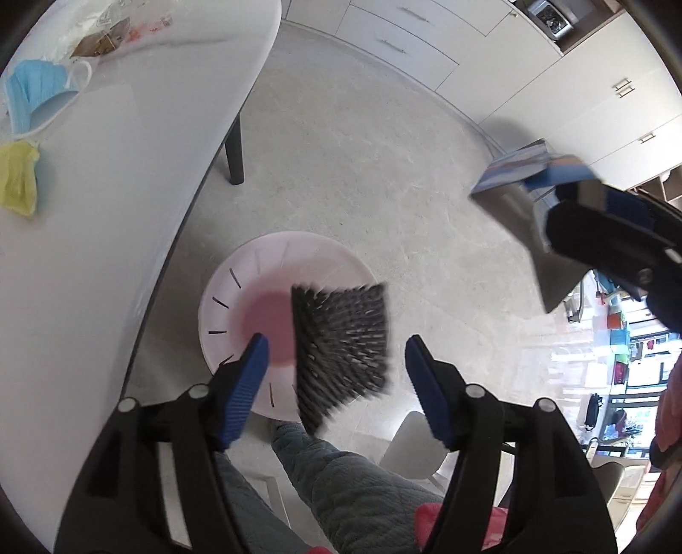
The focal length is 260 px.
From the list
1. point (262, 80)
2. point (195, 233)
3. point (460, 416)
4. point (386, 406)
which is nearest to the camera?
point (460, 416)

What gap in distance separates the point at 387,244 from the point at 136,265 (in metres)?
0.997

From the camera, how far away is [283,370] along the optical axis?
0.494 m

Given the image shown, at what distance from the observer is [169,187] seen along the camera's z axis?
0.372 feet

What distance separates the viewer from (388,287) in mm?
1009

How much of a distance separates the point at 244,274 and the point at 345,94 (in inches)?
49.58

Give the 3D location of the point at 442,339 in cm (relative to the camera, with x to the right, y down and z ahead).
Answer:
(45.9, 26.9, 105.7)

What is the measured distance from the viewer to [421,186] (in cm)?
118.2

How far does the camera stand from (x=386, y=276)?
3.331 feet

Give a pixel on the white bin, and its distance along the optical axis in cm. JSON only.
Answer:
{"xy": [255, 277], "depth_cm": 45.0}

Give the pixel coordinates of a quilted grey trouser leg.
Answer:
[341,481]

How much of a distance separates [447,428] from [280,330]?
0.481 metres

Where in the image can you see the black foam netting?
(341, 341)

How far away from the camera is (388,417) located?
0.916 metres

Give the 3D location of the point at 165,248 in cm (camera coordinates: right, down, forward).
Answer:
(-8.4, -1.4, 10.9)

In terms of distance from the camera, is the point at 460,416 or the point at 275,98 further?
the point at 275,98

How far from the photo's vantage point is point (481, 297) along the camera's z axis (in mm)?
1185

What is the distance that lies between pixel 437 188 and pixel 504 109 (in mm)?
958

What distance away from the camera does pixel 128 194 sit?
104mm

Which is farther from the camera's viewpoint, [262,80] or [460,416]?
[262,80]
